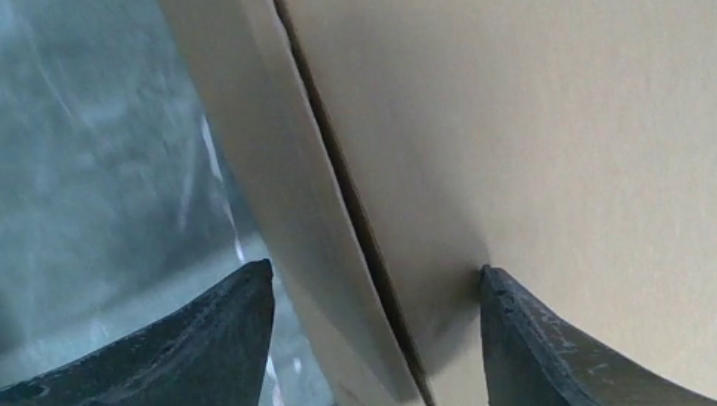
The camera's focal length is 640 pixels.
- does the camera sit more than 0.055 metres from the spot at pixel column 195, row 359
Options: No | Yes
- Yes
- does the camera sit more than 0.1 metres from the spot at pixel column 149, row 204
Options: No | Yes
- Yes
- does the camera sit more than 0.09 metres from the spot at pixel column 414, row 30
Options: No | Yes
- Yes
